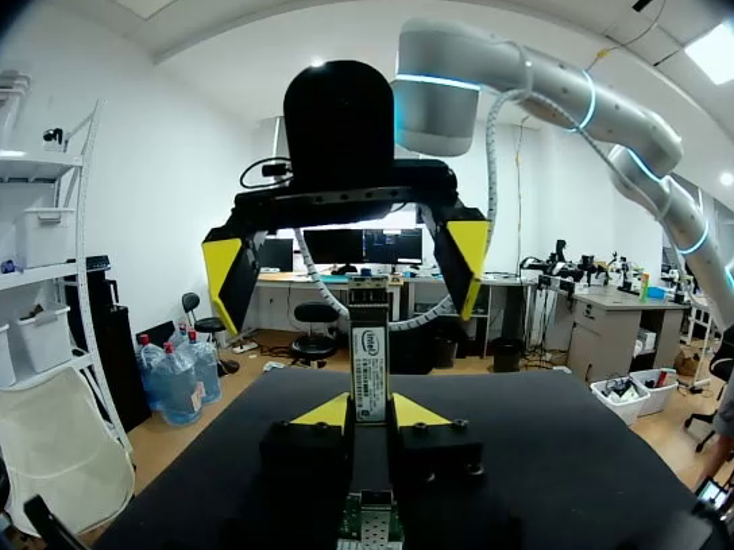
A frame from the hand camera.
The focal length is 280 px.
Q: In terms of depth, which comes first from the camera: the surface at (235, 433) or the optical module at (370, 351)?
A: the optical module at (370, 351)
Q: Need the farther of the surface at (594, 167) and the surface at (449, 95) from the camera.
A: the surface at (594, 167)
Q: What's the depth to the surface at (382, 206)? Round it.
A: 17 centimetres
